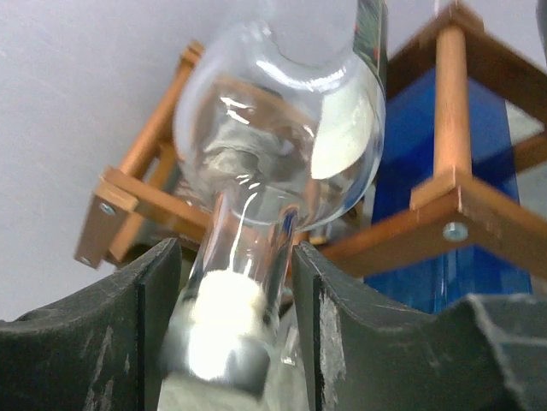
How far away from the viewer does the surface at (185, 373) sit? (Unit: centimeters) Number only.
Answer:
10.3
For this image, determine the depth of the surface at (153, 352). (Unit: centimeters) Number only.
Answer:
10.2
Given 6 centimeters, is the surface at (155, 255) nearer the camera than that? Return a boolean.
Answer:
False
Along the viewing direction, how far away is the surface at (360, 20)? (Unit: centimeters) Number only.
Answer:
18.1
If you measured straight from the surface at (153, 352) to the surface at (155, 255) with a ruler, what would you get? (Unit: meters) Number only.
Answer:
0.032
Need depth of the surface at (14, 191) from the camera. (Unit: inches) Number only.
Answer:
11.8
